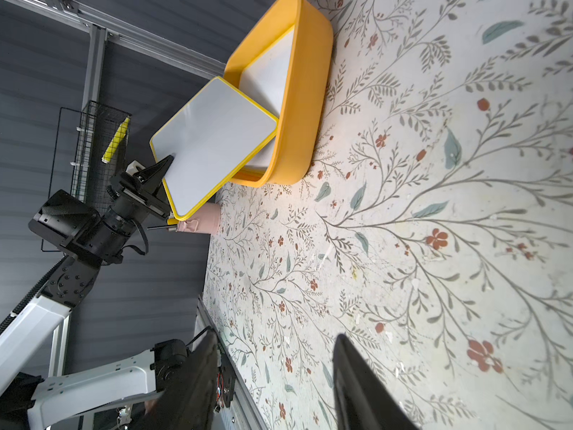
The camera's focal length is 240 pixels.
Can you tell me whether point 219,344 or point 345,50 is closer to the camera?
I'd say point 345,50.
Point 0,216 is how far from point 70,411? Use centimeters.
roughly 48.2 cm
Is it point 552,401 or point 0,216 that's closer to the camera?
That would be point 552,401.
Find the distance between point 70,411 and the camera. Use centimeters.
42.0 cm.
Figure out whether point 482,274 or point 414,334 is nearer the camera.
That's point 482,274.
